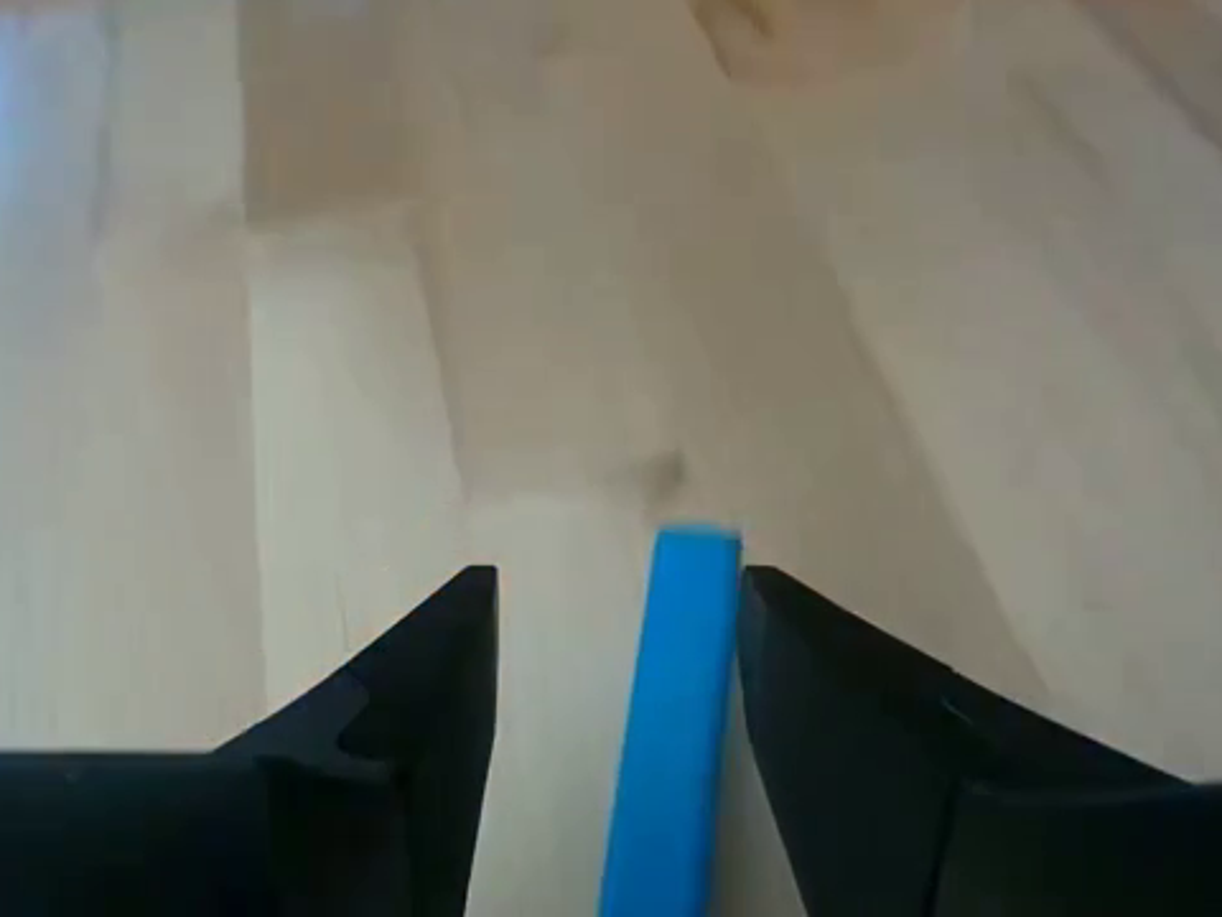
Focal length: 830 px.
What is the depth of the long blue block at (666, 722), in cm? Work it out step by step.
True size ≈ 1.4 cm
Edges: (631, 718), (724, 730)
Size in the image = √((724 − 631)² + (730 − 718)²) = 94 px
Depth = focal length × true size / size in the image = 830 × 1.4 / 94 = 12.4 cm
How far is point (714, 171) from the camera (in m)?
0.213
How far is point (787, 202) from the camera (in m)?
0.204
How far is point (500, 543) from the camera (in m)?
0.173
